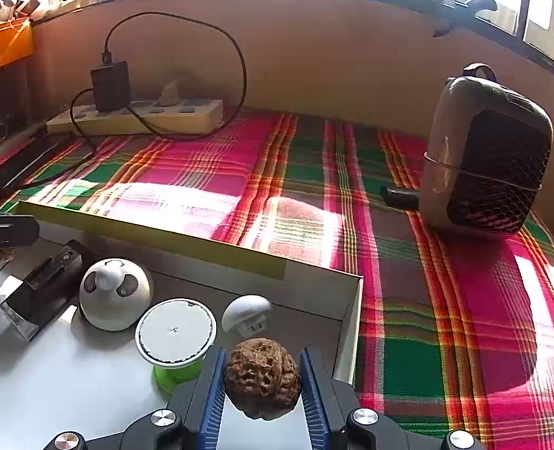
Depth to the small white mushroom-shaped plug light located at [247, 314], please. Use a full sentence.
From the viewpoint of this photo, the small white mushroom-shaped plug light located at [247, 314] is 14.0 cm away.
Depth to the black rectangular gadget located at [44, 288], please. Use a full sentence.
From the viewpoint of this photo, the black rectangular gadget located at [44, 288] is 14.2 cm away.
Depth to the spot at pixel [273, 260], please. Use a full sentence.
From the viewpoint of this photo, the spot at pixel [273, 260] is 15.7 cm away.
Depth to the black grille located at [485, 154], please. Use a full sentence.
From the viewpoint of this photo, the black grille located at [485, 154] is 20.1 cm away.
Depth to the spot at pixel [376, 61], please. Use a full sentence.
From the viewpoint of this photo, the spot at pixel [376, 61] is 39.9 cm away.
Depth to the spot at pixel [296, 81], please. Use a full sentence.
From the viewpoint of this photo, the spot at pixel [296, 81] is 43.8 cm away.
